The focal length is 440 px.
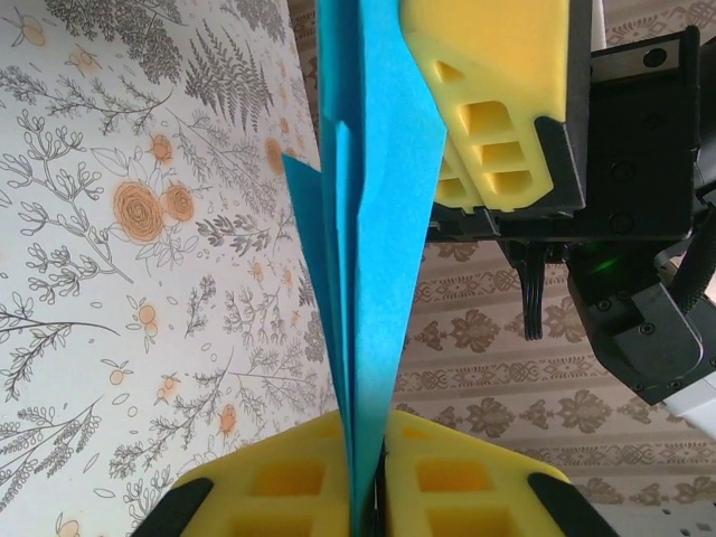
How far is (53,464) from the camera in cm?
20.2

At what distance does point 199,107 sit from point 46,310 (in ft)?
0.69

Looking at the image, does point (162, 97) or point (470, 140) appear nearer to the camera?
point (470, 140)

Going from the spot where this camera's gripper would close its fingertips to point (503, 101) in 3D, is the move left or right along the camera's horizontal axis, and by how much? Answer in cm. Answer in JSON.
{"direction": "right", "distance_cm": 2.7}

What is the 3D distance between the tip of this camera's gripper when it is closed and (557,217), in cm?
8.4

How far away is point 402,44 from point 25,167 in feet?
0.71

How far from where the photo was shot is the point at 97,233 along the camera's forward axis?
244 mm

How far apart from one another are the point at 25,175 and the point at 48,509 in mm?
158

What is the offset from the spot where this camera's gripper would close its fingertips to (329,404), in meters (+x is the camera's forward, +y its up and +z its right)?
(0.413, -0.123, -0.040)

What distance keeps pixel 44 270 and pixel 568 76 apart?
0.24 meters

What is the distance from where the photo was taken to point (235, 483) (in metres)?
0.06

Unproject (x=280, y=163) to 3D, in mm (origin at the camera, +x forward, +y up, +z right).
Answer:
(481, 116, -90)

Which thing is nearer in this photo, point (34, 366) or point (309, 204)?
point (309, 204)

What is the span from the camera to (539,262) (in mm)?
200

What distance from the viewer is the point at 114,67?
0.902ft

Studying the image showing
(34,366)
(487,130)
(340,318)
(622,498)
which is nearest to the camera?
(340,318)

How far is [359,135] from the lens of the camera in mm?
64

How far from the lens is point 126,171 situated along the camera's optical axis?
0.27 meters

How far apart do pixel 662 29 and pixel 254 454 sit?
64.4 centimetres

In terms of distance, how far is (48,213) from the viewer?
219mm

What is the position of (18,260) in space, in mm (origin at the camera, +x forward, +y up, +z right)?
(201, 4, -160)

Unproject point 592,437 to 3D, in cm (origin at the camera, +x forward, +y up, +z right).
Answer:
(60.4, -23.6, 32.2)

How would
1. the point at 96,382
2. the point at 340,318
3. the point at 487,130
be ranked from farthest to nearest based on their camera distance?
1. the point at 96,382
2. the point at 487,130
3. the point at 340,318

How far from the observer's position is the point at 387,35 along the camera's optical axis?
0.240 feet

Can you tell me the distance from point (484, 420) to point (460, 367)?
86 mm

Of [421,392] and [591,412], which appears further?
[421,392]

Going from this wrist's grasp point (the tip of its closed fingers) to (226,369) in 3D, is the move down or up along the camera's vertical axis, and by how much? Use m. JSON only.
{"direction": "down", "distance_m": 0.043}
